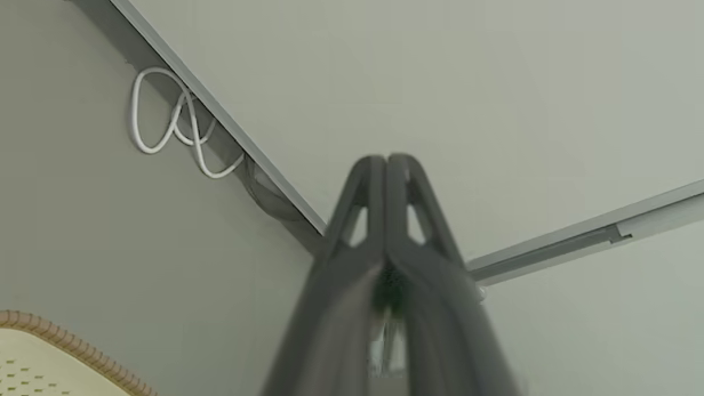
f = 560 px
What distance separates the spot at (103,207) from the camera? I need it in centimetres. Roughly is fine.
~68 centimetres

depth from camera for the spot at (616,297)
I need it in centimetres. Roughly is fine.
~95 centimetres

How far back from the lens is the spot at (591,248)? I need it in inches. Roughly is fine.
~35 inches

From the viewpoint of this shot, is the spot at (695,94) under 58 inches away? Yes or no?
Yes

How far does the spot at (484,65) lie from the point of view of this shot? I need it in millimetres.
~700 millimetres

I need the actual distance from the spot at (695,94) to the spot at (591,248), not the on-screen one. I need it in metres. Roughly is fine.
~0.31 metres

